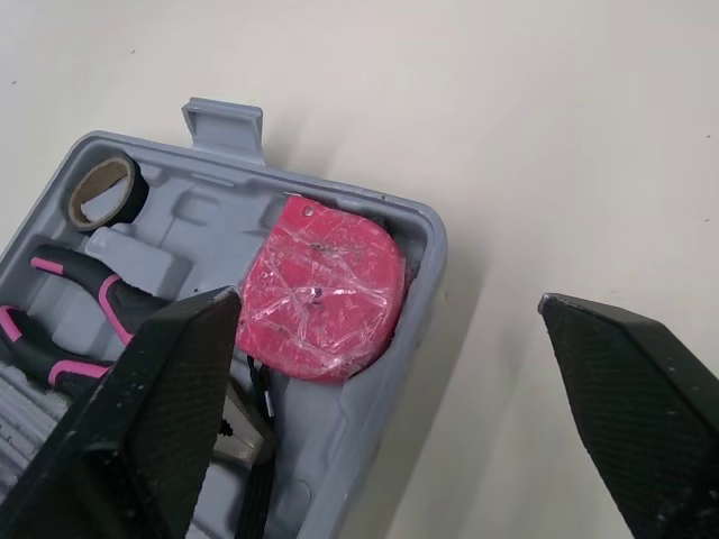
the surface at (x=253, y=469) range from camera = 136mm.
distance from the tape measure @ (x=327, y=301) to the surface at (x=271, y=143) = 94mm.
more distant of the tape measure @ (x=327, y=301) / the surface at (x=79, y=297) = The surface at (x=79, y=297).
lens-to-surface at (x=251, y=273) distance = 156mm.
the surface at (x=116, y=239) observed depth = 191mm.
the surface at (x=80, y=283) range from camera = 188mm.
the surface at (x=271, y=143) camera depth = 198mm.
